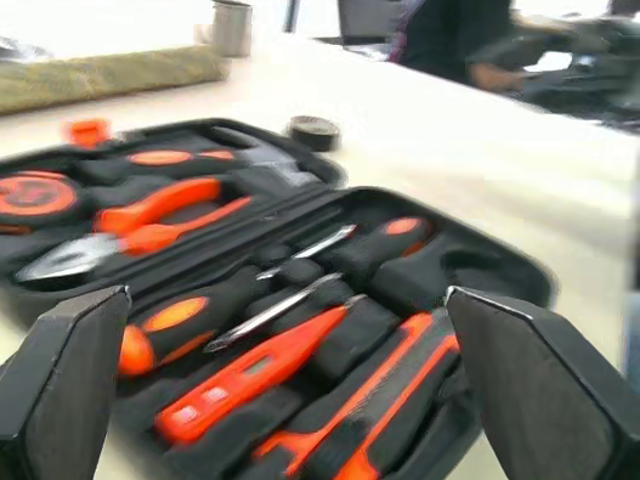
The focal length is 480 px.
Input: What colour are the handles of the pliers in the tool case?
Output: Orange
Input: How wide does the hand have to open to take the all-orange tester at [251, 368]? [metres]
Output: 0.017
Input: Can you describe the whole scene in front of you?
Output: An open black tool case lies on a pale table, holding orange and black hand tools such as pliers, a screwdriver and a tape measure. Behind it are a small dark round object, a greenish roll and a metallic container. A person in dark clothing is blurred in the background.
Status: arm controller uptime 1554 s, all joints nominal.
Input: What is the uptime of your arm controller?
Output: 1554 s
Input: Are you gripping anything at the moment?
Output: No, my gripper jaws are open with nothing held between them.
